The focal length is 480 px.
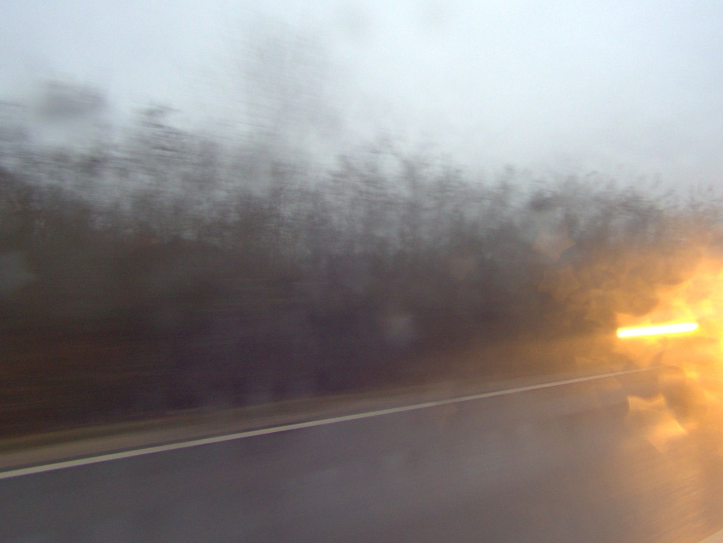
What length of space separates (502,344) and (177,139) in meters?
9.67

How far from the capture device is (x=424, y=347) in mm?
11649

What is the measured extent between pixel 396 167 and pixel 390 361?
1583 cm

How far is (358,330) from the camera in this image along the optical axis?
10912 millimetres

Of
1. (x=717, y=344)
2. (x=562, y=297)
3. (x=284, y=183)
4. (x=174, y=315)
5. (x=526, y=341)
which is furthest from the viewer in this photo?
(x=562, y=297)

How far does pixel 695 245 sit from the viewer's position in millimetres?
23663

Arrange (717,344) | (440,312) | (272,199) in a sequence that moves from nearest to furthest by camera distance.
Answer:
(717,344) < (272,199) < (440,312)

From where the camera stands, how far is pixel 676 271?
2562 centimetres

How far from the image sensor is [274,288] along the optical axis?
10.2 metres

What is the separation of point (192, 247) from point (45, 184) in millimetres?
8874

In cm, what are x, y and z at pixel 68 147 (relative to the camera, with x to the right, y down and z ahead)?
(-1040, -423, 1683)

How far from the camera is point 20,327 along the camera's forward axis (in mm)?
7527

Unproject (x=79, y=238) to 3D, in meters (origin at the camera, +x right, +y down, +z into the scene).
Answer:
(-5.77, -0.65, 9.74)

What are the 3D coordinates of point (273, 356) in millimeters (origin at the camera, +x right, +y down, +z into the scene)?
(-1722, 1580, 9384)

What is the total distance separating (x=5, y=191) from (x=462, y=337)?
17.2 meters

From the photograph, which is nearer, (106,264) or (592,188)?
(106,264)

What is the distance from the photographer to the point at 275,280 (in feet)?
34.2

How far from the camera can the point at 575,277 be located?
636 inches

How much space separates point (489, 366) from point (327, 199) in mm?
5991

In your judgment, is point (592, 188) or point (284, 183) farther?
point (592, 188)

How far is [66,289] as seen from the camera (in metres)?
7.96

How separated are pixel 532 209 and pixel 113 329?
25.0m

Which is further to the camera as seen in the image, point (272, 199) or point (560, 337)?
point (560, 337)
